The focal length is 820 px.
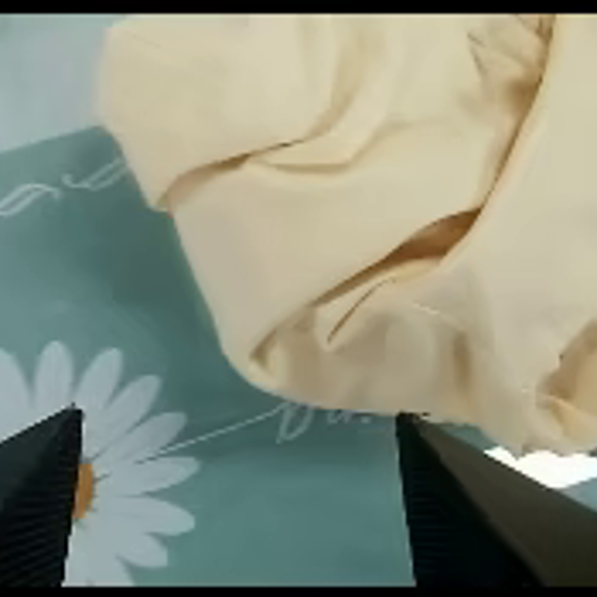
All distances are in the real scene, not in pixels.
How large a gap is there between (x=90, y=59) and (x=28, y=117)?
0.105ft

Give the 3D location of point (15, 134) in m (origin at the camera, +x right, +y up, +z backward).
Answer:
(-0.106, 0.061, -0.301)

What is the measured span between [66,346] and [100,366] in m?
0.015

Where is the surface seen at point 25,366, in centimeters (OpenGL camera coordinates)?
(-10.5, -2.6, -31.0)

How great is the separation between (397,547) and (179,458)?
0.109 m

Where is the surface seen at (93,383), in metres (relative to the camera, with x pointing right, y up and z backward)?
(-0.080, -0.034, -0.318)

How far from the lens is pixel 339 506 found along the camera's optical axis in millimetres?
356

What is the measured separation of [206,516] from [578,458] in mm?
175

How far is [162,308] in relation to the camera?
12.68 inches

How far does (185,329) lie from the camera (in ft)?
1.068

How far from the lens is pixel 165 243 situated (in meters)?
0.320

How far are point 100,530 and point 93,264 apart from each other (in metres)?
0.110

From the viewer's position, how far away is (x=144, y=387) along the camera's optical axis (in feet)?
1.064

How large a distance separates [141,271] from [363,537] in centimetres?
15.3

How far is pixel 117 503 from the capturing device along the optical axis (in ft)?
1.083

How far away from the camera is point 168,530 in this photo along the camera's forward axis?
13.29 inches

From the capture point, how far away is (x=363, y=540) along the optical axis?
0.362m

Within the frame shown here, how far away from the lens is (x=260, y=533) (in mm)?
349
